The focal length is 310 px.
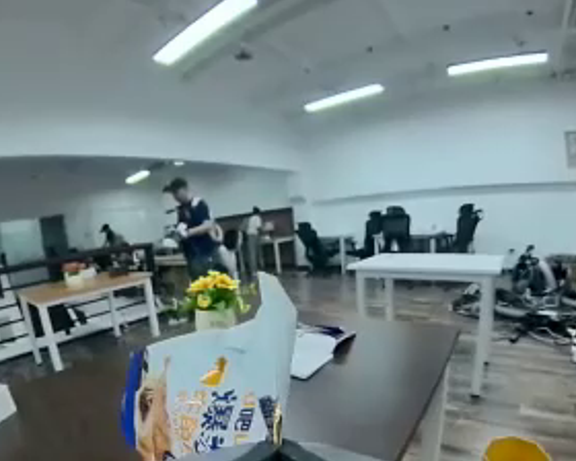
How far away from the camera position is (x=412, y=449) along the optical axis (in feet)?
4.001

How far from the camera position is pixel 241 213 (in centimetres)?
680.1

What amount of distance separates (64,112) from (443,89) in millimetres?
5650

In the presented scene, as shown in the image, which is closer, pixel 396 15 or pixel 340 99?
pixel 396 15

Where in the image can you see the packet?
(208, 392)

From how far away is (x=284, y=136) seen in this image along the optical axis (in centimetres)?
652.3

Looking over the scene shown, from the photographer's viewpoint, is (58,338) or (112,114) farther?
(112,114)

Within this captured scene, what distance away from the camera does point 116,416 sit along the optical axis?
46.2 cm

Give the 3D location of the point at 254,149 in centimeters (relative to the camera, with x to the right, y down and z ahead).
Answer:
(-61.8, -152.6, 583.3)

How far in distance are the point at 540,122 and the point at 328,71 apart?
345.2cm

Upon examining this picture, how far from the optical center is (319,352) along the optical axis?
670 millimetres

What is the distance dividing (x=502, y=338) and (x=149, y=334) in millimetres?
3607

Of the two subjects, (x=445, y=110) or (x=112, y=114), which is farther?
(x=445, y=110)

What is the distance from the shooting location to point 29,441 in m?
0.365

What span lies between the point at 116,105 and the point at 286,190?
379.0 centimetres

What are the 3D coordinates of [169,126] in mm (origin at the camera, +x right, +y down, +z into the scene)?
(-1718, -1580, 4446)

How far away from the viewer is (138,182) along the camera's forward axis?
237.13 inches

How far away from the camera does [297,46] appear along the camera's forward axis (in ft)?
13.952
